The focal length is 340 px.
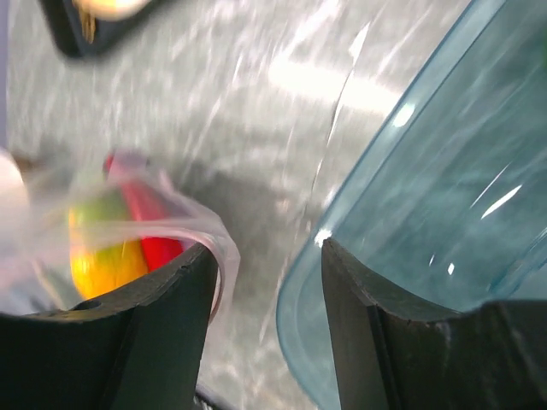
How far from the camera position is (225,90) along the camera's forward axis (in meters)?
0.331

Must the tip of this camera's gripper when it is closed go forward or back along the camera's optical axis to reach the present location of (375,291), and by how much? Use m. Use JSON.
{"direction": "back", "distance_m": 0.064}

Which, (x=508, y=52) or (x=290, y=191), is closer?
(x=508, y=52)

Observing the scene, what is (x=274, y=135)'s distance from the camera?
0.315 meters

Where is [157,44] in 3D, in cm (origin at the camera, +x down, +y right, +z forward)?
(-17.1, -13.2, 35.8)

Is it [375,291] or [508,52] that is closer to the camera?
[375,291]

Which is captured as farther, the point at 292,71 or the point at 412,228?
the point at 292,71

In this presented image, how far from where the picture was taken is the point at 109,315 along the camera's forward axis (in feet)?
0.205

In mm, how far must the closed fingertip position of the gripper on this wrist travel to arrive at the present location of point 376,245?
167

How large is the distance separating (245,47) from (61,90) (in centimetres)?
28.9

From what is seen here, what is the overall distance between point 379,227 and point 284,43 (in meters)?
0.182

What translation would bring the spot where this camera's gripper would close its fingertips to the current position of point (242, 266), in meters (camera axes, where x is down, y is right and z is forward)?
(0.049, -0.035, 0.209)

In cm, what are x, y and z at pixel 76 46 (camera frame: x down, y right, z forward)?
(-19.0, -24.7, 40.3)

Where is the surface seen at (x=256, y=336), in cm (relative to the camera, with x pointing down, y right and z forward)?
(14.6, -2.5, 36.6)

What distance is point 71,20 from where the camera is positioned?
401 millimetres

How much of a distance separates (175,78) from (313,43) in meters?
0.156

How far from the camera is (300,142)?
305 millimetres

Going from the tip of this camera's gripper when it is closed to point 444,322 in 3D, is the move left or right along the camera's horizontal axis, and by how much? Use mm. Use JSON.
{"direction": "right", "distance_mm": 26}

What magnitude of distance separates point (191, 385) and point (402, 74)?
0.825 ft

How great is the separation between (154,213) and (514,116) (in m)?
0.275

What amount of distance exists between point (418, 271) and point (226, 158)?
0.208m

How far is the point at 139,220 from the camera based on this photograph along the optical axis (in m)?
0.260

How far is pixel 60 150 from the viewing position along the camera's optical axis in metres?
0.464

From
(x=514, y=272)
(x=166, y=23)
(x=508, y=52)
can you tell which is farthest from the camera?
(x=166, y=23)

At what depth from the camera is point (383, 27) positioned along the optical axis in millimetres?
259

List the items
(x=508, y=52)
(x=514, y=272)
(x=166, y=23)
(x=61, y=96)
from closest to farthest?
(x=508, y=52)
(x=514, y=272)
(x=166, y=23)
(x=61, y=96)

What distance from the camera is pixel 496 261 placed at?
0.823 ft
